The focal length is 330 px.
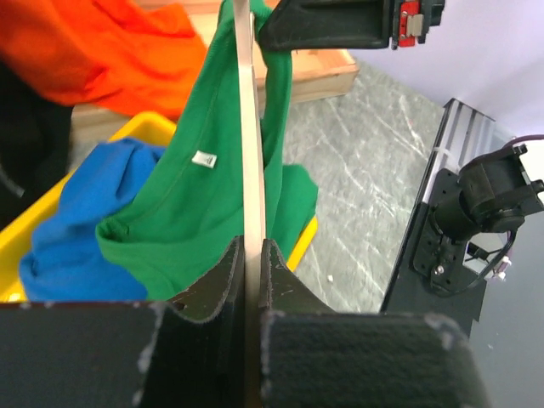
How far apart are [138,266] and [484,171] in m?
0.388

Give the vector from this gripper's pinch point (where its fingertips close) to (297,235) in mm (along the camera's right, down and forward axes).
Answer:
(33, 13, 200)

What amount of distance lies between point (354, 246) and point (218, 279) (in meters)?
0.377

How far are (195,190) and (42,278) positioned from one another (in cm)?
18.1

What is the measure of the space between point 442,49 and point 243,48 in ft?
1.858

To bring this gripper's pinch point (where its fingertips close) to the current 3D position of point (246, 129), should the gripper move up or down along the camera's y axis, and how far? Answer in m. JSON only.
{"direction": "up", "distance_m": 0.053}

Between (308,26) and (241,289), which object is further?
(308,26)

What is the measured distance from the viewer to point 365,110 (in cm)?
57.3

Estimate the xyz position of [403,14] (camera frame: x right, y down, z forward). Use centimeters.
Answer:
(6.4, -9.3, 15.9)

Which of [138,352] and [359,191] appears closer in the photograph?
[138,352]

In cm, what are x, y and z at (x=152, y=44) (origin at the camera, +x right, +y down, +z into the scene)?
(-18.1, -24.7, 50.5)

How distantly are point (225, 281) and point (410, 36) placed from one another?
15.0cm

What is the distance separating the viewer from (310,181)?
0.388m

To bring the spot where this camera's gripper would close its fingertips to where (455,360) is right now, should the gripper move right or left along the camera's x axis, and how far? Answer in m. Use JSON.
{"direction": "right", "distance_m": 0.023}

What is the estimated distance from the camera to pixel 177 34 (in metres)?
0.521

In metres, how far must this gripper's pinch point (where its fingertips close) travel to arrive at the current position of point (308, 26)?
0.133

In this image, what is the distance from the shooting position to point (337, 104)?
1.849 feet

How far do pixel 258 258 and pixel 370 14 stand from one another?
148mm

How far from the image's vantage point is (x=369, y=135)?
54.8 cm

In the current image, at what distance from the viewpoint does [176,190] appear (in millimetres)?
275

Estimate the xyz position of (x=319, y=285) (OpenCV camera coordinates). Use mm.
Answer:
(60, 98, 412)

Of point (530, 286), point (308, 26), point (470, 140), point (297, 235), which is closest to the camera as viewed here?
point (308, 26)

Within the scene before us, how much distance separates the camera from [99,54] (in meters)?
0.428

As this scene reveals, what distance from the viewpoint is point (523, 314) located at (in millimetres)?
460

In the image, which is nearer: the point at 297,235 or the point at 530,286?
the point at 297,235

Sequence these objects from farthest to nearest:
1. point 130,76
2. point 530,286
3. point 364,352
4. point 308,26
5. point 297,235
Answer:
point 530,286, point 130,76, point 297,235, point 308,26, point 364,352

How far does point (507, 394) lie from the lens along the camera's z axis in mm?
403
